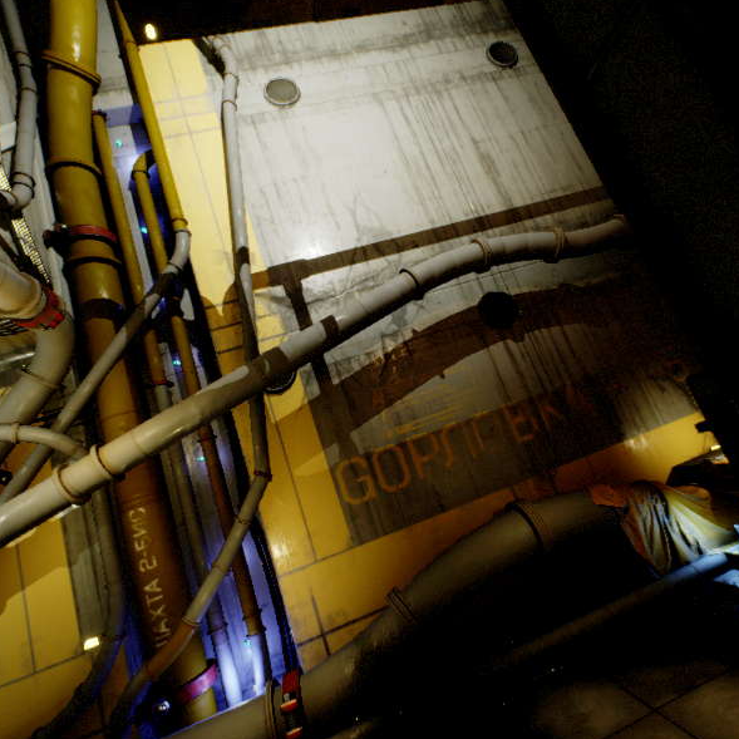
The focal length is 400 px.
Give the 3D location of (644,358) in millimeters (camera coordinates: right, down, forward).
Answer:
(5739, -227, 8329)

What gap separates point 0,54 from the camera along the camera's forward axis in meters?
8.01

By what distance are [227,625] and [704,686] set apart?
6.22 metres

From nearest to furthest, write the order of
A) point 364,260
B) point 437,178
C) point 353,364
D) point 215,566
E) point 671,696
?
point 671,696, point 215,566, point 353,364, point 364,260, point 437,178

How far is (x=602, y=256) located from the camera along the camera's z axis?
351 inches

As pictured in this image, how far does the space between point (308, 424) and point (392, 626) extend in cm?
342

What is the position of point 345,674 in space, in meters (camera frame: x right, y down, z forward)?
(-0.31, 4.01, 5.23)

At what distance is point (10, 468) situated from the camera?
6614mm

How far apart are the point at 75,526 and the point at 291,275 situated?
5651 millimetres

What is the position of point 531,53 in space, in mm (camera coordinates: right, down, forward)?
(4160, -8098, 10359)

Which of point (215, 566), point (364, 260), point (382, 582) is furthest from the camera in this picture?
point (364, 260)

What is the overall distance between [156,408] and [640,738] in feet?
26.3

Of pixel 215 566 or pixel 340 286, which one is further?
pixel 340 286

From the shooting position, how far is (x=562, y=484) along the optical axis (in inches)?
293

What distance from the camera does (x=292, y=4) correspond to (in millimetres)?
4553

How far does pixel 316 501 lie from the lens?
22.8 ft

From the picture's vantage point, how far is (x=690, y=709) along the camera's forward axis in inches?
148

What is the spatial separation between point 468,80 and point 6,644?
14.2 meters

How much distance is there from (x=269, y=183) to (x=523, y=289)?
5.83m

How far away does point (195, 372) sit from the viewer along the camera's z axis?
7.42 m

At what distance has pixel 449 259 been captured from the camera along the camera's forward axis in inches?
279

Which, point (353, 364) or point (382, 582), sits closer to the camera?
point (382, 582)
